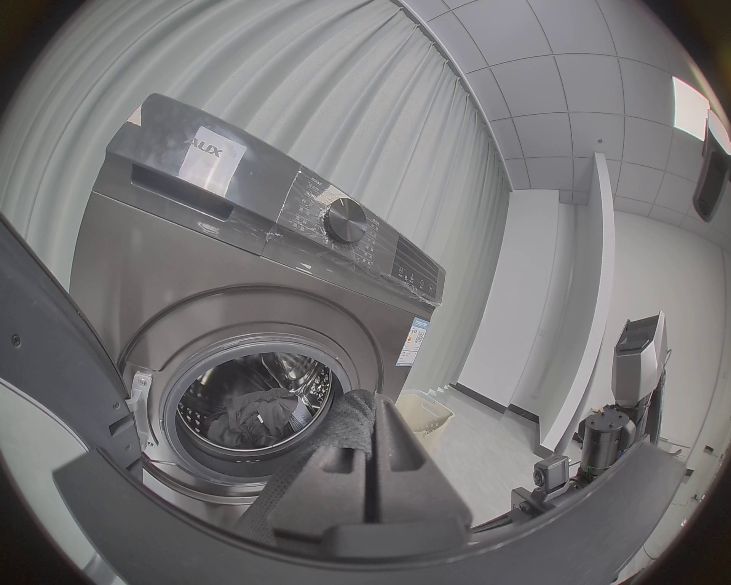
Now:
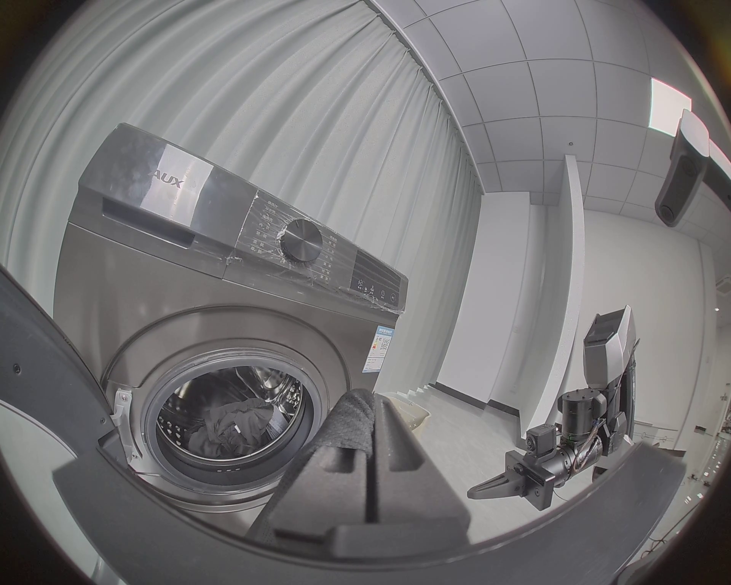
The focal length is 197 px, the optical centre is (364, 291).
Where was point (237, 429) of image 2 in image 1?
[259, 418]
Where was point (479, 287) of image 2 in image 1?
[506, 287]
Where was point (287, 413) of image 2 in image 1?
[310, 405]
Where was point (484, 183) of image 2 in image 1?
[512, 180]
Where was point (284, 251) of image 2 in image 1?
[328, 230]
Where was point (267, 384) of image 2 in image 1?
[292, 374]
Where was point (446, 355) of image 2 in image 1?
[468, 355]
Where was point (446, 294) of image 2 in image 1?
[472, 293]
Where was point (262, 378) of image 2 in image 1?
[287, 367]
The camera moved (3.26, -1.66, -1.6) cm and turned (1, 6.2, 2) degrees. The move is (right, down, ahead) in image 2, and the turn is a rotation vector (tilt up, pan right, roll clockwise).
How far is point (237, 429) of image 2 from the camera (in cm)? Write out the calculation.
In image 1: (259, 418)
Lens distortion: too large to triangulate
Depth by eye ≈ 36.9 cm
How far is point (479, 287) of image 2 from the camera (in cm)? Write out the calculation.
In image 1: (506, 287)
Lens distortion: too large to triangulate
Depth by eye ≈ 227.9 cm
